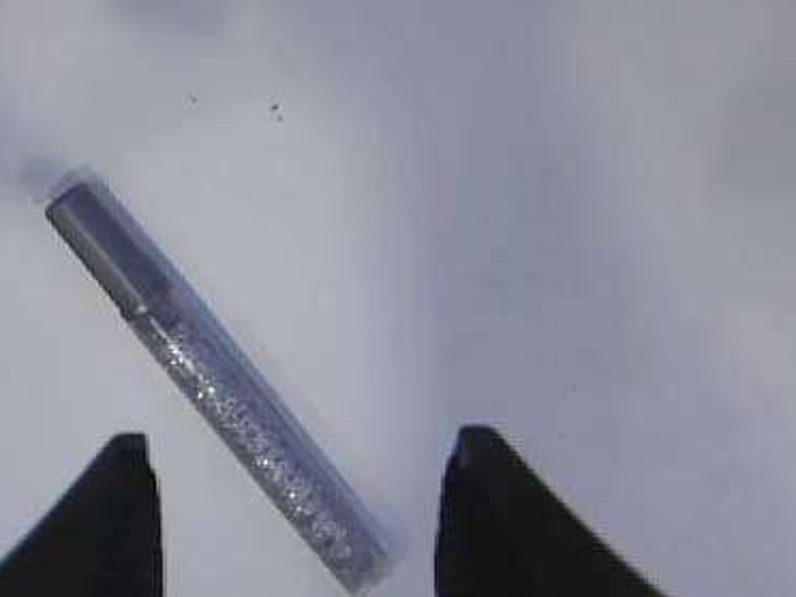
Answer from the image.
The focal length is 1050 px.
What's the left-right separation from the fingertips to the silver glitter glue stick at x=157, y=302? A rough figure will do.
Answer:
3cm left
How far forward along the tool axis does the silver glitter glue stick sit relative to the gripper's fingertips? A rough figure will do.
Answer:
12cm
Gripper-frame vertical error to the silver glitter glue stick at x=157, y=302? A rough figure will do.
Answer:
4cm down
